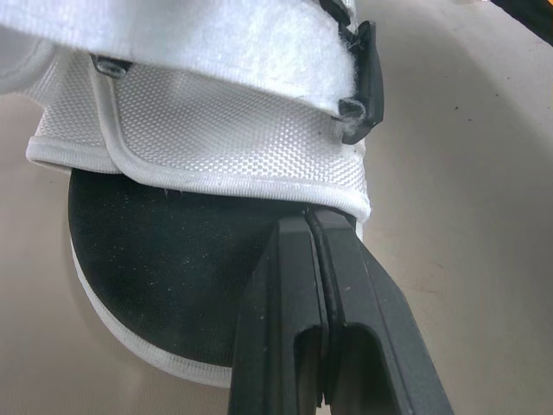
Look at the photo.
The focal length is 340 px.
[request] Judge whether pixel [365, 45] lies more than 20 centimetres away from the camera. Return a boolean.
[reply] false
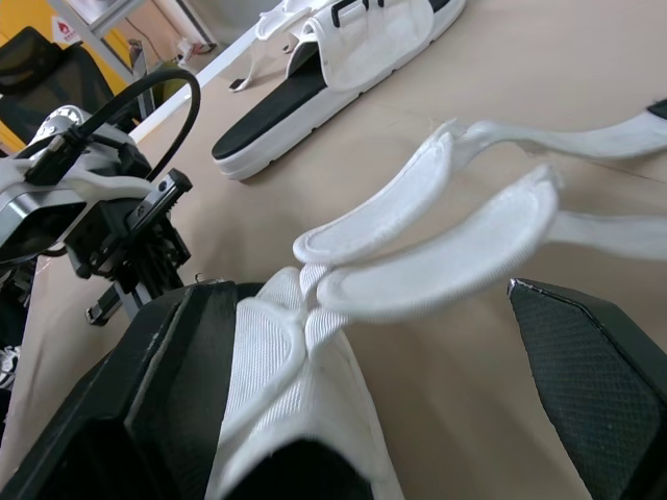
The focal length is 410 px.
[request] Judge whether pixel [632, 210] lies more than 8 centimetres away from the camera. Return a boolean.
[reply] true
